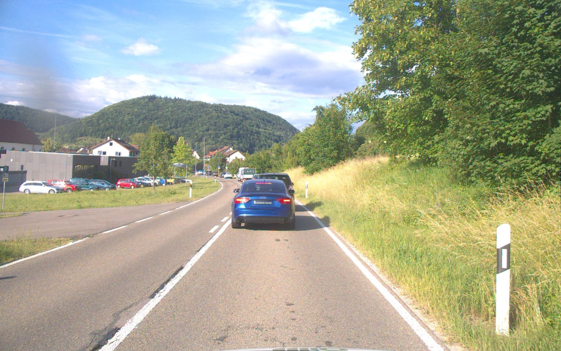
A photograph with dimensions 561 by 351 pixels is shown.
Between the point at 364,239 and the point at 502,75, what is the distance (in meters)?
7.31

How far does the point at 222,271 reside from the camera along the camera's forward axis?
7469mm

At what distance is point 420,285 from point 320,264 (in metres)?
2.32

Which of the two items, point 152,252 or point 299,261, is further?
point 152,252

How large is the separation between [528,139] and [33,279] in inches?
472

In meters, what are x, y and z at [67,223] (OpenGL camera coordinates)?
(-7.15, -1.60, -15.50)

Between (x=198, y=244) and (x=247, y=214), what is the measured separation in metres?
2.53

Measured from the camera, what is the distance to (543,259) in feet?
21.5

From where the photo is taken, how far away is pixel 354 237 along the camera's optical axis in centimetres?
1125

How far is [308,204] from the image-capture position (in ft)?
81.5

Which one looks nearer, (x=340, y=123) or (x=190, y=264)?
(x=190, y=264)

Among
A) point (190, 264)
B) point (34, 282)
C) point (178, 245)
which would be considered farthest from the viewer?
point (178, 245)

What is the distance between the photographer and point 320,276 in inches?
281

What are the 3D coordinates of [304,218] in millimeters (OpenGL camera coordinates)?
(706, -1578, -17286)

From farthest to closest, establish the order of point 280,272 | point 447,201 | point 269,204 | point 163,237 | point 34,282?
1. point 447,201
2. point 269,204
3. point 163,237
4. point 280,272
5. point 34,282

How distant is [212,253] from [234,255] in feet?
1.54

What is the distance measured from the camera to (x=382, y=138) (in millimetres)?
23712

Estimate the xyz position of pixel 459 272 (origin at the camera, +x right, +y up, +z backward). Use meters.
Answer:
(2.38, -1.30, -6.43)

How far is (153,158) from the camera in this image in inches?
2057

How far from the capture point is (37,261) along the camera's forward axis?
26.0 feet

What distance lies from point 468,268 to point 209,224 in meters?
8.75

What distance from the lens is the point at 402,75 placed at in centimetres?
2054
